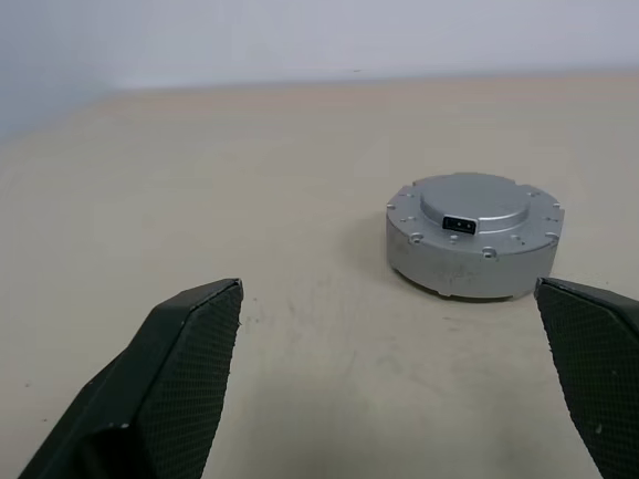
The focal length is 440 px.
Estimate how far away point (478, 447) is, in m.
0.133
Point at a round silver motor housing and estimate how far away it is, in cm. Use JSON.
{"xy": [468, 235], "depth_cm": 19.1}
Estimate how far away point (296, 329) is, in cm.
19.0
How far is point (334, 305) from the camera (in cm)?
20.1
